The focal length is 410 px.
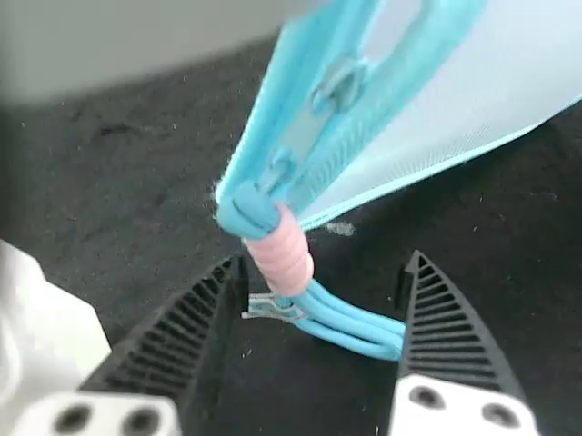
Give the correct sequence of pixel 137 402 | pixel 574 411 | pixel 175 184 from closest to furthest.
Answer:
pixel 137 402 < pixel 574 411 < pixel 175 184

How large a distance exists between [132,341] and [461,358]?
7.0 centimetres

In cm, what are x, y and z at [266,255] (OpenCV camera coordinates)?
(-0.5, 1.2, 11.4)

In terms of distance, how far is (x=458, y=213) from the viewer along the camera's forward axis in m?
0.219

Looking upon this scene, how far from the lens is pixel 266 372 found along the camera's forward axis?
0.617 feet

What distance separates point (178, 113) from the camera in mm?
255

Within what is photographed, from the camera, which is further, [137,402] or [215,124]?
[215,124]

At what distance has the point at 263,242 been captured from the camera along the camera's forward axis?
0.110 meters

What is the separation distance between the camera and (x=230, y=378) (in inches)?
7.37

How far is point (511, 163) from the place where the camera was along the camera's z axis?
0.231 m

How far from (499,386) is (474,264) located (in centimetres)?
14.1

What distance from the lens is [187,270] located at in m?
0.210

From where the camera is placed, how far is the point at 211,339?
0.097 meters

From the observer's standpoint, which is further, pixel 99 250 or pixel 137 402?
pixel 99 250

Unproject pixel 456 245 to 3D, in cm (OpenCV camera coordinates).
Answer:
(8.7, 1.6, 21.1)

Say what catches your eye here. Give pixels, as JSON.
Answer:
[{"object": "zip cord", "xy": [355, 331]}]

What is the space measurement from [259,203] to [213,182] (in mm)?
136

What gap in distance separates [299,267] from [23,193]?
19.4 cm
